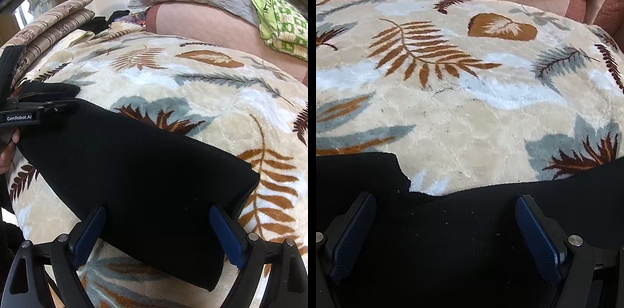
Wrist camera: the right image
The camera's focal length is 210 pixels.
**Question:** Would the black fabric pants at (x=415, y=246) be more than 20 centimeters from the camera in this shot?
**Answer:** no

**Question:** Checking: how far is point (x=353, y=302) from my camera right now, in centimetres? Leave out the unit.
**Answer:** 7.6

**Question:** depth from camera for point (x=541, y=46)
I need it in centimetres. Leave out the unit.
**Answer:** 30.1

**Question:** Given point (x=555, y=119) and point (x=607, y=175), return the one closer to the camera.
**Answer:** point (x=607, y=175)

